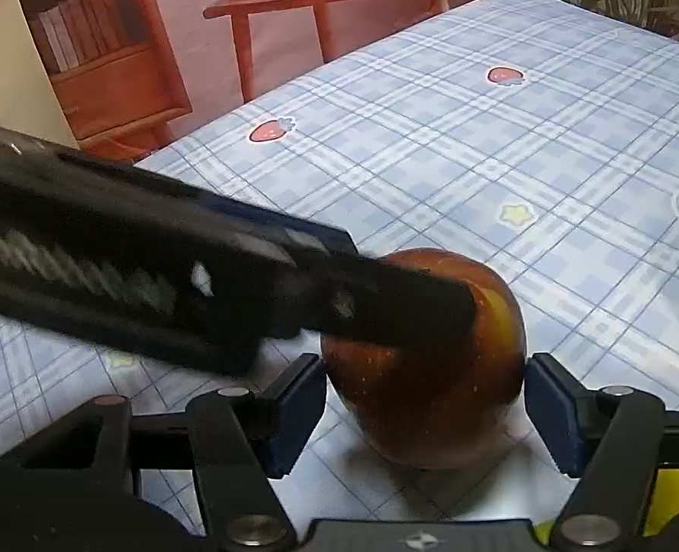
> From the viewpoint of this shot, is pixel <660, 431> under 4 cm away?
no
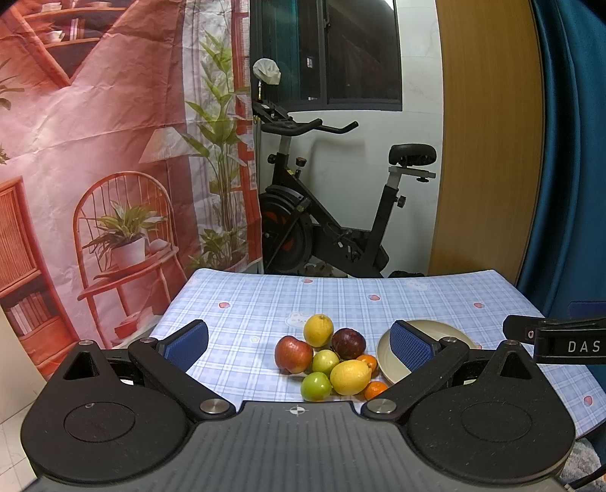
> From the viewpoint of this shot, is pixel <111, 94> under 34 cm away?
no
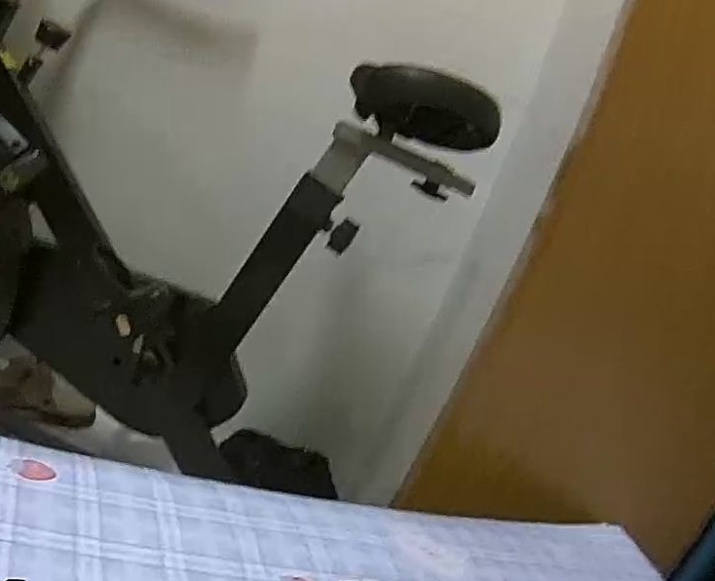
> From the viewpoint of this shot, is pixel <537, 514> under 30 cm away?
no
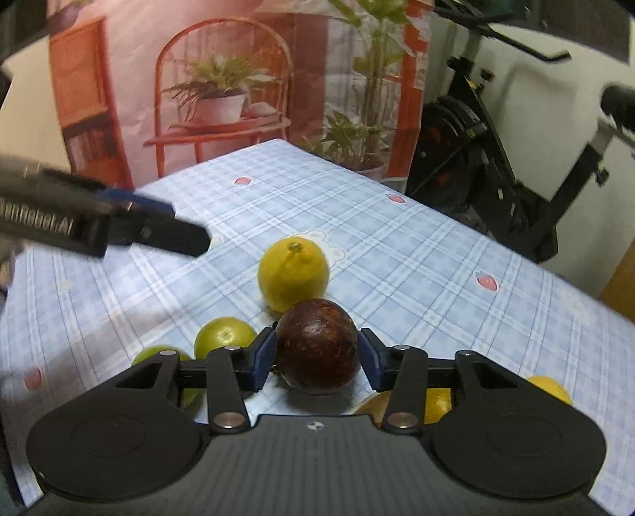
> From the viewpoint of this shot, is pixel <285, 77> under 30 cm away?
no
